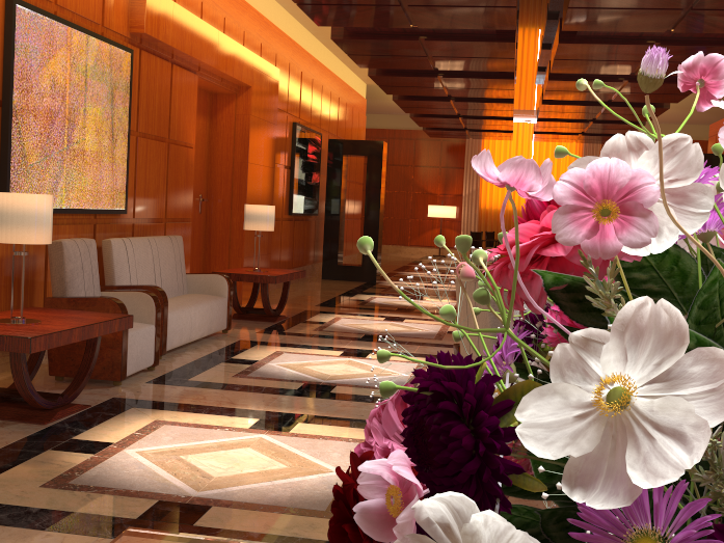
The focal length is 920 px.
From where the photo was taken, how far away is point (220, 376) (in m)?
6.77

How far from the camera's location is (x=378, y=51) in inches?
455

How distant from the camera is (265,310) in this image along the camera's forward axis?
10.0m

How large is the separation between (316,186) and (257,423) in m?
10.9

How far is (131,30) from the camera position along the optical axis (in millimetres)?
8079

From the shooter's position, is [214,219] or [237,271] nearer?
[237,271]

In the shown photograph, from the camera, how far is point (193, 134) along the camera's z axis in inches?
389

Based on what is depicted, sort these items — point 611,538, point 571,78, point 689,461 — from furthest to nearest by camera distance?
point 571,78
point 611,538
point 689,461

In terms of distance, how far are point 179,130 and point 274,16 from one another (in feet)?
13.8

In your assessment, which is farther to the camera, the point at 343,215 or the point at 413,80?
the point at 343,215

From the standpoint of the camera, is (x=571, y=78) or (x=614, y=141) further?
(x=571, y=78)

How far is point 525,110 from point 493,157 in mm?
2472

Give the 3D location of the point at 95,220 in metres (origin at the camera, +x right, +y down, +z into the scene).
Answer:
(-2.25, -0.43, 7.71)

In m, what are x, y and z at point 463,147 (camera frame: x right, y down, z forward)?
(3.02, -3.68, 27.31)

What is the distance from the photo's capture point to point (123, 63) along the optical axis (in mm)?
7876

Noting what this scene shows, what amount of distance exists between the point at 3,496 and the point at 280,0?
405 inches

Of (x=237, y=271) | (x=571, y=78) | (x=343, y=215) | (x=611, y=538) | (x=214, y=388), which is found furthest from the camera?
(x=343, y=215)

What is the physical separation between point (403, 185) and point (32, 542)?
2466cm

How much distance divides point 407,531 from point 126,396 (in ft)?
19.0

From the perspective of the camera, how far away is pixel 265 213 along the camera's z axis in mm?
9972

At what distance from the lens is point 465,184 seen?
89.3ft

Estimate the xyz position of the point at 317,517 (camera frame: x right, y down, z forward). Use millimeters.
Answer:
(-185, 1015, 3820)

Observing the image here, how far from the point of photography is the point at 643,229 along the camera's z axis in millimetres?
436
